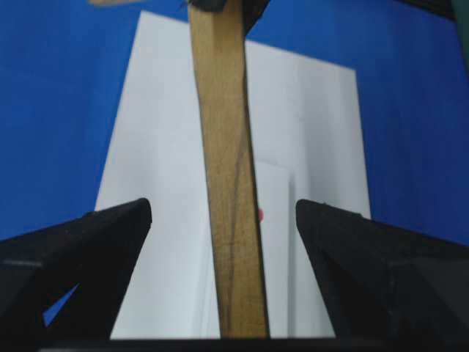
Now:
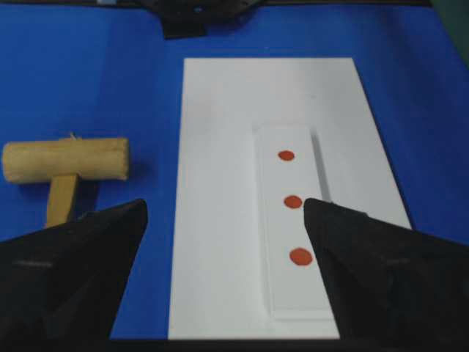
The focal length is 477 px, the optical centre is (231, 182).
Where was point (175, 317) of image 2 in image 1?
out of view
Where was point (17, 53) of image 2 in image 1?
out of view
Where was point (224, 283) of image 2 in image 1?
out of view
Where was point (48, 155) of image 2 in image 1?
out of view
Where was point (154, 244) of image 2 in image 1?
out of view
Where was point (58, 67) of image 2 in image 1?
out of view
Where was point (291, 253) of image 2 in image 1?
out of view
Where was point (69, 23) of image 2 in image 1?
out of view
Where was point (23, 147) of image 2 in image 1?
out of view
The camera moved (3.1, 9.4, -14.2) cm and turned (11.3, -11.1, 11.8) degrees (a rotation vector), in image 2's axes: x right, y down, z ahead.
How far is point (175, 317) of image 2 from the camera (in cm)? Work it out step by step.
In image 1: out of view, so can't triangulate
Depth ≈ 34.2 cm
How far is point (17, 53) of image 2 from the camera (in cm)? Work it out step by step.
In image 1: out of view, so can't triangulate
Depth ≈ 52.6 cm
